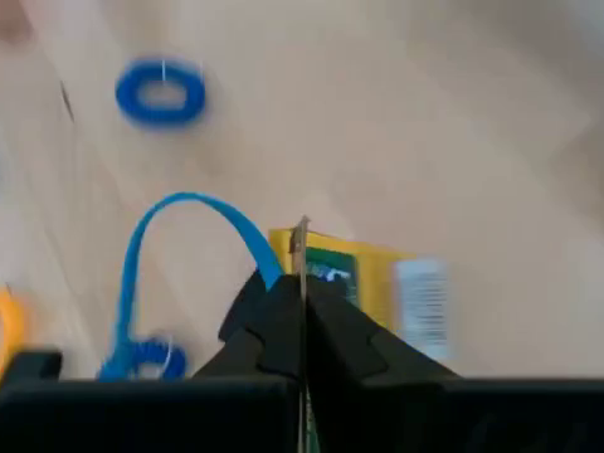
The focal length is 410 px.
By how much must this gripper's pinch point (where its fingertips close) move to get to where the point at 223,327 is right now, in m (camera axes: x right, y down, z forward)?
(-0.038, 0.030, 0.081)

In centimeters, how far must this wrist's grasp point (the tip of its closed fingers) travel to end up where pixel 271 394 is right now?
7.6

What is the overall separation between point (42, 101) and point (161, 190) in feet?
0.373

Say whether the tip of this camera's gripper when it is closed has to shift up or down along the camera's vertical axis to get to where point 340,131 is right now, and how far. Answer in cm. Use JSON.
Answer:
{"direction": "up", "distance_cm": 7.1}

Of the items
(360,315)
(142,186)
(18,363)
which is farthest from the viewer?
(142,186)

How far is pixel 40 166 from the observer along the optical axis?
234 millimetres

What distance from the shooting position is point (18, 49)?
0.269 meters

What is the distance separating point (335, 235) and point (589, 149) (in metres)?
0.136

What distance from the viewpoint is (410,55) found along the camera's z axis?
0.810 ft

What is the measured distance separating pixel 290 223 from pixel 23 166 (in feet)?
0.557

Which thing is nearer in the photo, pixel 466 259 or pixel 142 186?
pixel 466 259

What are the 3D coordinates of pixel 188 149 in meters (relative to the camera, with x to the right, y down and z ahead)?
(-0.067, -0.045, 0.233)

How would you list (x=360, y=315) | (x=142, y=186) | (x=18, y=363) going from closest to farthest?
(x=360, y=315), (x=18, y=363), (x=142, y=186)

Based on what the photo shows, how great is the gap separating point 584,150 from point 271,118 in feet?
0.537

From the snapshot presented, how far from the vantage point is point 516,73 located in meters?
0.238

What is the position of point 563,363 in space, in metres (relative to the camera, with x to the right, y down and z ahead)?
(0.111, 0.058, 0.185)

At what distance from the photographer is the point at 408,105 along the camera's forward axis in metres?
0.235

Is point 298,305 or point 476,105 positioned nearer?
point 298,305

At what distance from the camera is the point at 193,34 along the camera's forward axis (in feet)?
0.864

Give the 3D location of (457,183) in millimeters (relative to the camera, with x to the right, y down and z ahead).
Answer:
(79, -22, 217)

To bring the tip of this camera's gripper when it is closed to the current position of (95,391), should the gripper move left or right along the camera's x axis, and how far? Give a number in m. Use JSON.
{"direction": "left", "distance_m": 0.017}

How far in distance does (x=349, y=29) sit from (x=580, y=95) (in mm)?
133

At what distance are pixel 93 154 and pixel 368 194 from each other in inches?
6.41

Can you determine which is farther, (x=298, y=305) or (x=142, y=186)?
(x=142, y=186)

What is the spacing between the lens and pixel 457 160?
0.221 m

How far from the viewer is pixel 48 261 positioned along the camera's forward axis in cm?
21.2

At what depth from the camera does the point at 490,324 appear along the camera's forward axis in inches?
7.55
